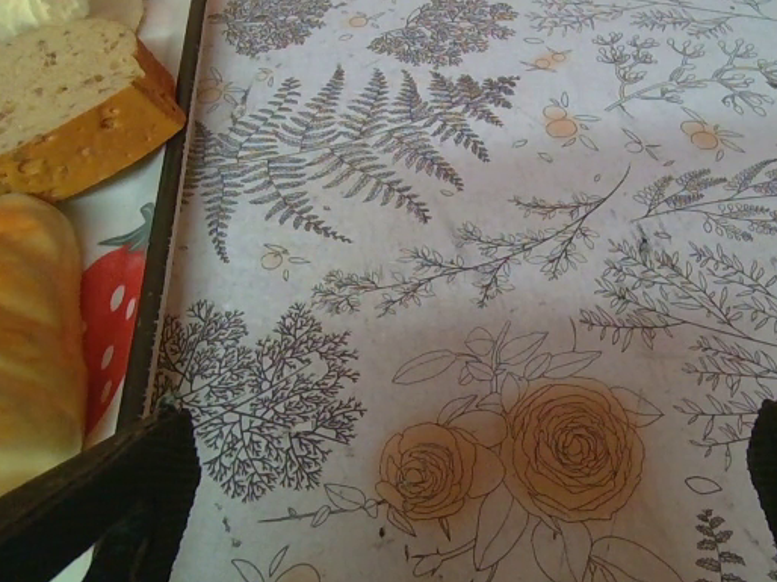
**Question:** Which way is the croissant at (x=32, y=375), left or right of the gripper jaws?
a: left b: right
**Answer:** a

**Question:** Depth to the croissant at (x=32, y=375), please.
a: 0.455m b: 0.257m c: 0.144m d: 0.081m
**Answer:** c

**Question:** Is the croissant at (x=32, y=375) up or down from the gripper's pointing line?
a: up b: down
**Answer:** b

